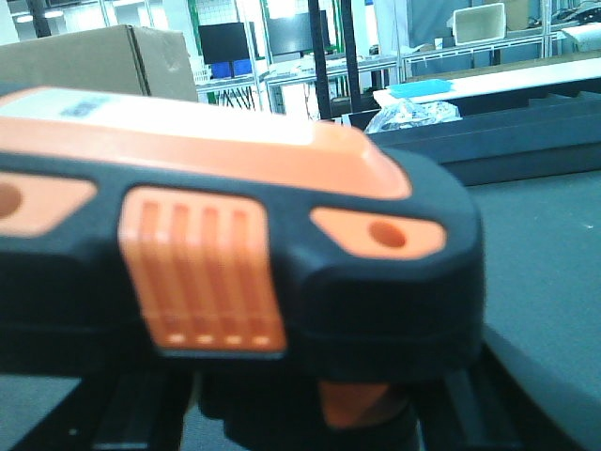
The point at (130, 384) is 0.187 m above the table.
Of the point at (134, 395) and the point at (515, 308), the point at (134, 395) is higher.
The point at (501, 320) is 0.000 m above the table.
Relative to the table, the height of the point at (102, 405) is 0.186 m.
